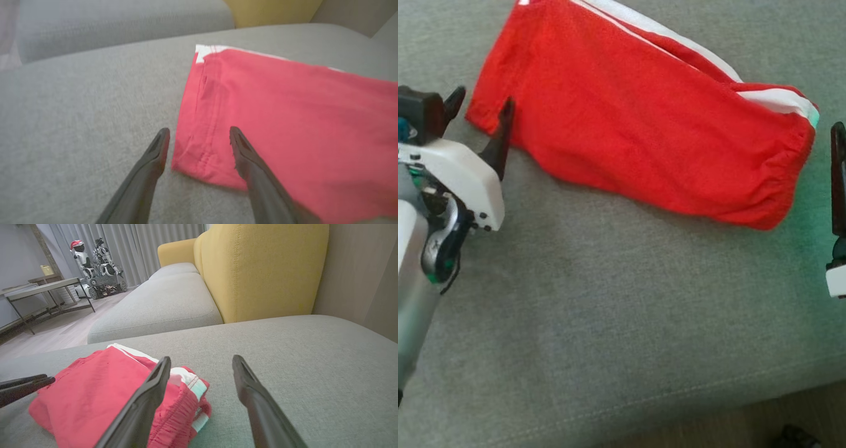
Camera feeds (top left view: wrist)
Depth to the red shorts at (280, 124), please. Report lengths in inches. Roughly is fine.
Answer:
5
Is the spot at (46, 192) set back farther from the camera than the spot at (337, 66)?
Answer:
no
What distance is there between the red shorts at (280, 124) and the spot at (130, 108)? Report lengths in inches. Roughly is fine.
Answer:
5
